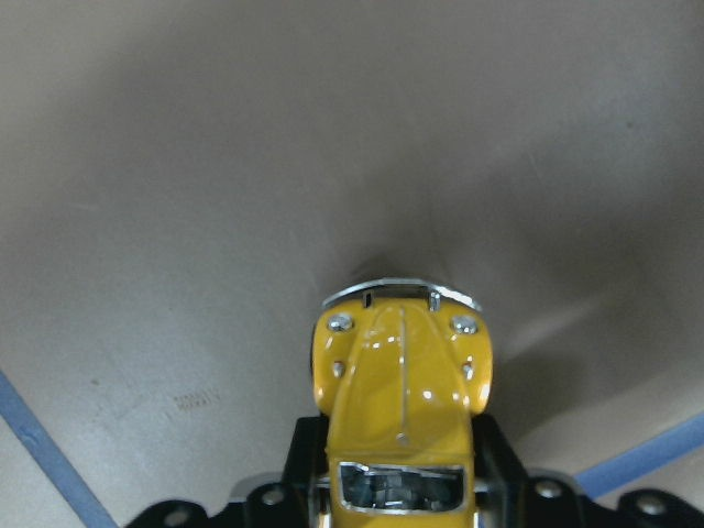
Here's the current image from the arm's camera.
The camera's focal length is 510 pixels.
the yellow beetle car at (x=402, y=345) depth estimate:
0.136 m.
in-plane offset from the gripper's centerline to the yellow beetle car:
0.000 m to the right / 0.039 m up.
